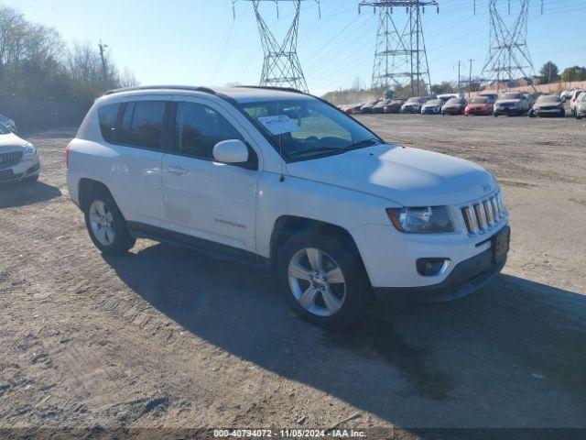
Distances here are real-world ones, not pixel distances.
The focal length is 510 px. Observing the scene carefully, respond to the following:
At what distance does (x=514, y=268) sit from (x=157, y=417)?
3.93 metres

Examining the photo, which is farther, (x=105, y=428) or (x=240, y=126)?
(x=240, y=126)

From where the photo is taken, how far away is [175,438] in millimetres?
2951

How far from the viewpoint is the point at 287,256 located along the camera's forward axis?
13.8 ft

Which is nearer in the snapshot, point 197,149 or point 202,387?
point 202,387

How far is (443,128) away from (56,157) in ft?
59.9

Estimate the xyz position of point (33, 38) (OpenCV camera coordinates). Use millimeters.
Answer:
(-23389, -16376, 46188)

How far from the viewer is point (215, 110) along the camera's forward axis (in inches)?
187

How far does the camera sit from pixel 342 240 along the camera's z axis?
3.93m

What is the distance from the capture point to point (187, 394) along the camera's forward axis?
132 inches

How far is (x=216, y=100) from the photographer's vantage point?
4766 mm

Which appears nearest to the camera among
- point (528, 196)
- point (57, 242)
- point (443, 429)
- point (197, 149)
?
point (443, 429)

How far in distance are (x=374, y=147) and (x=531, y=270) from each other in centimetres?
211

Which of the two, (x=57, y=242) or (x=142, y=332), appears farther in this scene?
(x=57, y=242)

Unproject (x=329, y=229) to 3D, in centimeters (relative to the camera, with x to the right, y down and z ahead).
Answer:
(28, 8, 403)

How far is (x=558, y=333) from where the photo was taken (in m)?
3.97

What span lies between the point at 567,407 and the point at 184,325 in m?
2.87

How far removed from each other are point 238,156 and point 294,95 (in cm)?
146

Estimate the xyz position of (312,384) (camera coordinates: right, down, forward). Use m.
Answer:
(0.13, 1.10, 3.43)

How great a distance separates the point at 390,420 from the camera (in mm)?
3043

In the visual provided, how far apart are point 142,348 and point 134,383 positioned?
0.50 m

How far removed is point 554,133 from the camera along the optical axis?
20.7 m

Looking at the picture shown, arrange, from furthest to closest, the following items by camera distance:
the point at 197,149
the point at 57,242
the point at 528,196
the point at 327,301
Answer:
the point at 528,196 → the point at 57,242 → the point at 197,149 → the point at 327,301
